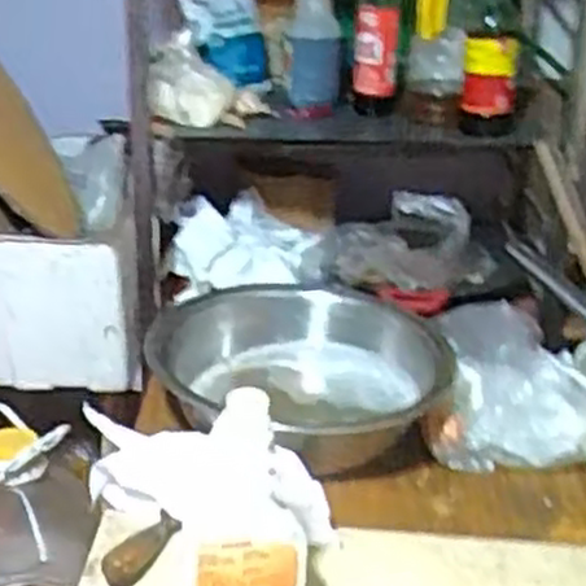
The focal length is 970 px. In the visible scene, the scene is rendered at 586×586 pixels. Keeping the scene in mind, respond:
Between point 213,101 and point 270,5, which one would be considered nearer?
point 213,101

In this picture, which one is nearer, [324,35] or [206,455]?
[206,455]

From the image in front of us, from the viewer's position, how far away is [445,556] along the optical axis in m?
0.877

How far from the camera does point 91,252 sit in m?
1.450

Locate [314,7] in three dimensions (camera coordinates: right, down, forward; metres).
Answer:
(0.033, -0.450, 1.528)

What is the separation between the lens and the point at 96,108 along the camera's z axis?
198.7 cm

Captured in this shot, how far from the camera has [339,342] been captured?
3.803 feet

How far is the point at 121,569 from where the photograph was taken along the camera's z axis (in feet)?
2.603

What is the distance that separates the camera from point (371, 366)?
1128 mm

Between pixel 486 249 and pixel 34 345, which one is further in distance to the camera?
pixel 486 249

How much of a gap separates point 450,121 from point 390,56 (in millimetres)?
150

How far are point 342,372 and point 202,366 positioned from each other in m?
0.164

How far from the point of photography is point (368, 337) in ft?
3.774

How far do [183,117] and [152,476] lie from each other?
67.8cm

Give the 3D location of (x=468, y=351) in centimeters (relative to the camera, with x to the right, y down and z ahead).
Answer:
(19.6, 6.6, 107.8)

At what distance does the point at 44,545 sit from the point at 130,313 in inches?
14.93

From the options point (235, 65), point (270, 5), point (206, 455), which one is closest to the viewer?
point (206, 455)

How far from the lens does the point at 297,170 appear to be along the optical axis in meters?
1.789

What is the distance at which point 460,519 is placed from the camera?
95.6 cm

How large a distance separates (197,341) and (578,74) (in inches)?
31.08

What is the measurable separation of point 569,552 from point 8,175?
114.0 cm

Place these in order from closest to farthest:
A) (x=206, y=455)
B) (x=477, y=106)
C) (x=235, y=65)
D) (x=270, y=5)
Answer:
(x=206, y=455)
(x=477, y=106)
(x=235, y=65)
(x=270, y=5)

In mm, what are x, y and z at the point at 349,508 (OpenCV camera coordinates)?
(57, 217, 968)
